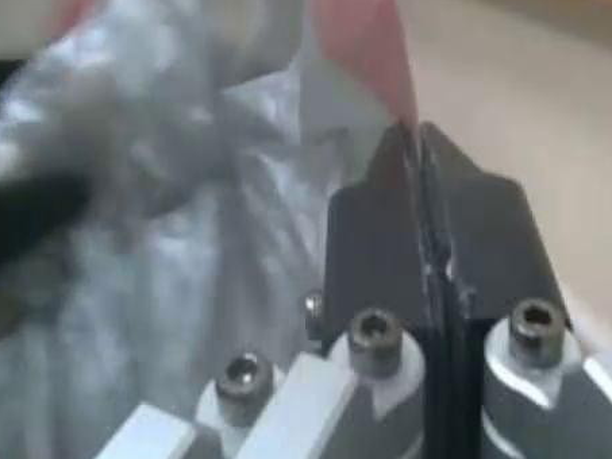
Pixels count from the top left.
Range to point [538, 164]?
(1) 28.8 inches (2) 8.9 inches (3) 13.2 inches (4) 19.5 inches
3

depth from camera for point [581, 6]
(1) 20.4 inches (2) 64.8 inches (3) 36.4 inches (4) 11.5 inches
4

Work out how far point [597, 180] is from point [605, 105].
(1) 0.5 inches (2) 5.4 inches (3) 1.1 inches (4) 2.5 inches
3

how far is it point [607, 255] to point [538, 164]
(1) 1.1 inches (2) 6.1 inches (3) 1.9 inches (4) 3.4 inches
3

How far does the camera sit from point [597, 180]?
(1) 6.3 inches (2) 12.2 inches
2

